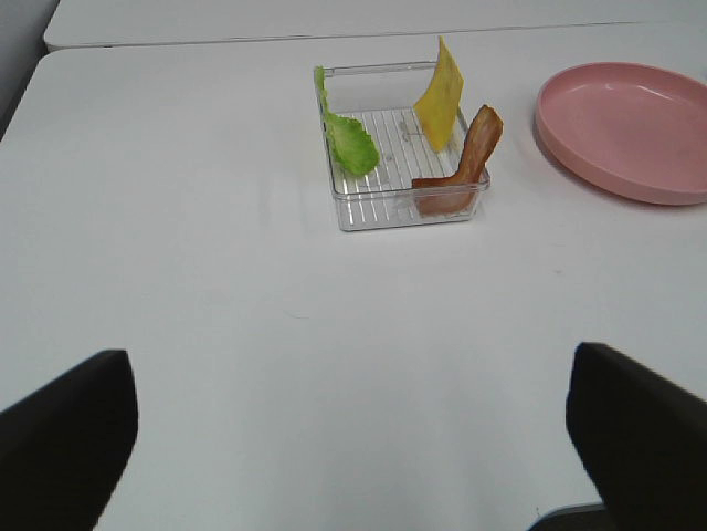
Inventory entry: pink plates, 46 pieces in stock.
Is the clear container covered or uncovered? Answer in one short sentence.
The clear container is uncovered.

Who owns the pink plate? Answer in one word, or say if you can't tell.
Unknown

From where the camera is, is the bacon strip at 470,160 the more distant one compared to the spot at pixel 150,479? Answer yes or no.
Yes.

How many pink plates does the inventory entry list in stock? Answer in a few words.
46 pieces

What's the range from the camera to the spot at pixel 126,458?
4.6 in.

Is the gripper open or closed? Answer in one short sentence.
The gripper is open.

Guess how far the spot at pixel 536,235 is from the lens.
18.9 in.

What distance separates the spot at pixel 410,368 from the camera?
15.4 in.

